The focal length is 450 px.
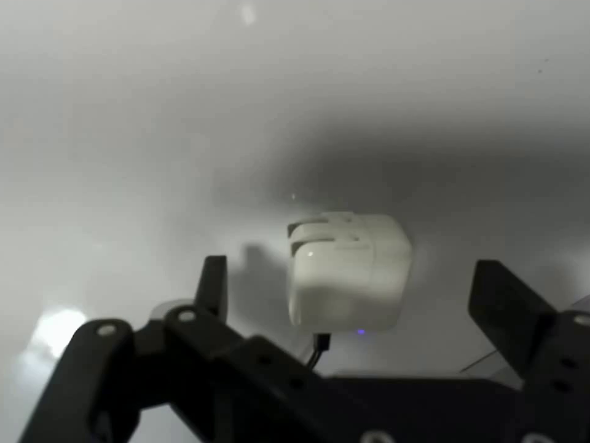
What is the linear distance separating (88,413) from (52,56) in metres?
0.116

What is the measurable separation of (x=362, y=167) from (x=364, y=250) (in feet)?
0.120

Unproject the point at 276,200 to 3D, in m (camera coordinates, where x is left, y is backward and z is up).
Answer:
(0.008, -0.185, 0.009)

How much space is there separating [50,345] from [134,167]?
0.108 meters

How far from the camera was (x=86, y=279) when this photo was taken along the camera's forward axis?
7.59 inches

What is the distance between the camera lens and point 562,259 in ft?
0.742

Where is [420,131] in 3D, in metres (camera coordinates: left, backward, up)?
(-0.048, -0.177, 0.034)

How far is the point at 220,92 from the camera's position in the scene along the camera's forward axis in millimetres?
157

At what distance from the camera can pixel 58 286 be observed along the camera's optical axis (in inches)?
7.58

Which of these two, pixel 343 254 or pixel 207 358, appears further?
pixel 343 254

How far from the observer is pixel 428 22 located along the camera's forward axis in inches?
6.11

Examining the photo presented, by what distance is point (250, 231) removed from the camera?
0.628 ft

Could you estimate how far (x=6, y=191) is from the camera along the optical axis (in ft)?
0.542

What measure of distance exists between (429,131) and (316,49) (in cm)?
5.6

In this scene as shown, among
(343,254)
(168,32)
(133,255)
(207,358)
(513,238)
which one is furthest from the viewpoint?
(513,238)

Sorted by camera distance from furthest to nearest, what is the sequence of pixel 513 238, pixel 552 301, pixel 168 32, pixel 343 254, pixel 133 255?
1. pixel 552 301
2. pixel 513 238
3. pixel 133 255
4. pixel 343 254
5. pixel 168 32

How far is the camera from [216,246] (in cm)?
19.3

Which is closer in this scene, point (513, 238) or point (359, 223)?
point (359, 223)

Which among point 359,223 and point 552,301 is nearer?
point 359,223

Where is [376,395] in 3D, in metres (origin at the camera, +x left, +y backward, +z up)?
(-0.016, -0.090, -0.034)

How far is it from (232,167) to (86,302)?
0.309ft

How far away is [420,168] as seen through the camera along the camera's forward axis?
18.7 cm

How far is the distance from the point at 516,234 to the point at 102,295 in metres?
0.191
